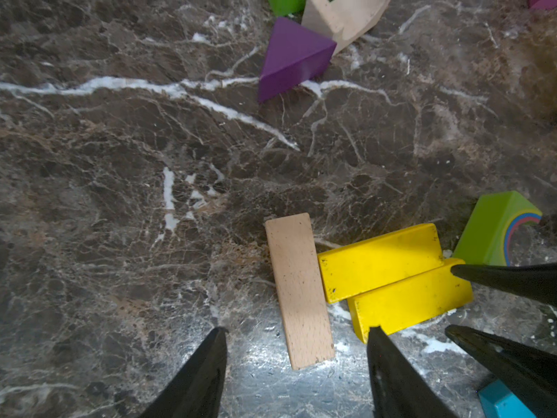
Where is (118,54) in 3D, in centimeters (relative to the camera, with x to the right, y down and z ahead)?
(-10.5, -9.6, 16.3)

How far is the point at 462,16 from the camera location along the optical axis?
0.194 meters

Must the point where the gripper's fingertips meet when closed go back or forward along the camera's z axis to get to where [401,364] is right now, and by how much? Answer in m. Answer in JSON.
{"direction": "back", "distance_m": 0.025}

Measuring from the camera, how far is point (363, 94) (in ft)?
0.586

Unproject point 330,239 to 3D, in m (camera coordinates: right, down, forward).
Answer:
(0.039, 0.021, 0.168)

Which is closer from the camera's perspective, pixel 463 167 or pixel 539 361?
pixel 539 361

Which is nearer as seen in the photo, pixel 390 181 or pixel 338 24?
pixel 338 24

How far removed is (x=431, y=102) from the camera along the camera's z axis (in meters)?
0.185

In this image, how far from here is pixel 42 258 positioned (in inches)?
5.91

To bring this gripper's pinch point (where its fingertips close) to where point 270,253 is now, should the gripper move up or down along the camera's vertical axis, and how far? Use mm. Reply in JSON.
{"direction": "up", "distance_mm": 24}

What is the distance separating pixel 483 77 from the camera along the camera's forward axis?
192 millimetres

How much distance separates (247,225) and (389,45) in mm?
177

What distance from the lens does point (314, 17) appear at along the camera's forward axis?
6.05 inches

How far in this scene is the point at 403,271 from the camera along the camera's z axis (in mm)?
157

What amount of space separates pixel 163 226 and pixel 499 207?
23.7cm

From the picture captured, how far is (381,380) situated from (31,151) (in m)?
0.218

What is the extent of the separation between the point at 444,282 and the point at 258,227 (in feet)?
0.450

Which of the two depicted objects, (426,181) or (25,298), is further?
(426,181)

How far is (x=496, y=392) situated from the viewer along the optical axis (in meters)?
0.164

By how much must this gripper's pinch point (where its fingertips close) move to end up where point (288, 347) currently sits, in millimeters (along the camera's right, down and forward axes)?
(-1, 31, 51)

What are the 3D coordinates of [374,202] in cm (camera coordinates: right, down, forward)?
(7.3, -0.4, 17.3)

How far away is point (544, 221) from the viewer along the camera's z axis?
0.618ft

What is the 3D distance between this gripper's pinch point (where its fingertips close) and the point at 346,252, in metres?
0.073

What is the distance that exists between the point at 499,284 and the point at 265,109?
0.176 metres

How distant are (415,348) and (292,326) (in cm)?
10.1
